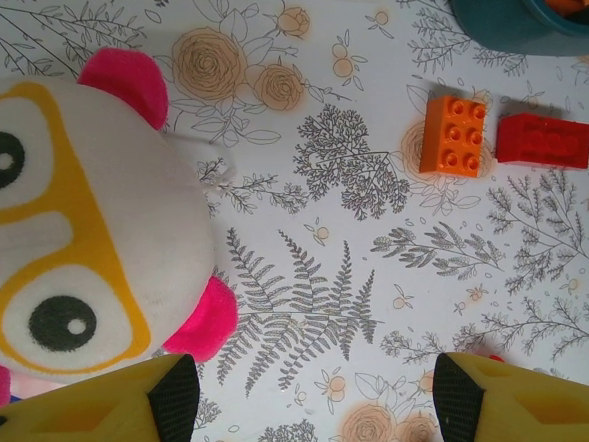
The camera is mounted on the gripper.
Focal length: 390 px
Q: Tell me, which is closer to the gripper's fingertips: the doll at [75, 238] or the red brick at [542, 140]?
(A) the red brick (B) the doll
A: (B) the doll
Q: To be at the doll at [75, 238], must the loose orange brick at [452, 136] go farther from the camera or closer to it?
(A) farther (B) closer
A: (B) closer
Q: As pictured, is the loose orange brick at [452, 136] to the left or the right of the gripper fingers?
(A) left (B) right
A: (B) right
